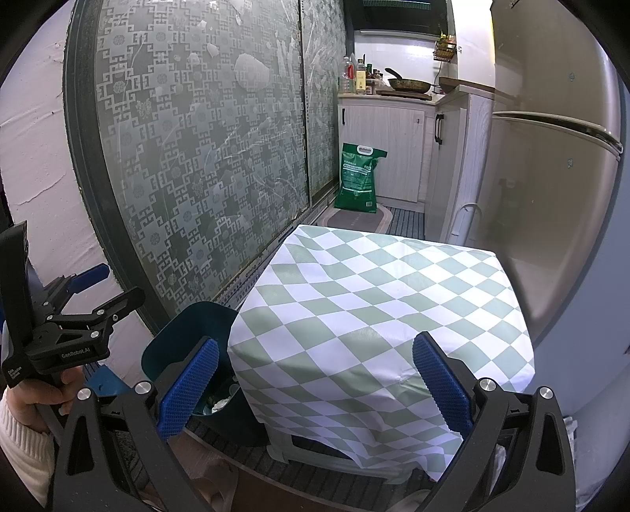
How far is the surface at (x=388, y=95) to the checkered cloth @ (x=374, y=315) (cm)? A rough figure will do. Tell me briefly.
~142 centimeters
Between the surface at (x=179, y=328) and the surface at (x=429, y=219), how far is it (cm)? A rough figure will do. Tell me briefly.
Best guess: 105 centimeters.
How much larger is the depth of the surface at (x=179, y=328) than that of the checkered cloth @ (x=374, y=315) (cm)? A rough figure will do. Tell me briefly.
23 centimeters farther.
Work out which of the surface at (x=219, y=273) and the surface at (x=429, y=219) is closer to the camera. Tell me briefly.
Looks like the surface at (x=219, y=273).
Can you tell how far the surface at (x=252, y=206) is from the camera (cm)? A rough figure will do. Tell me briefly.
80 centimeters, roughly.
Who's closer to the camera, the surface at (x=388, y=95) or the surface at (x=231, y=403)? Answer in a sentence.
The closer one is the surface at (x=231, y=403).
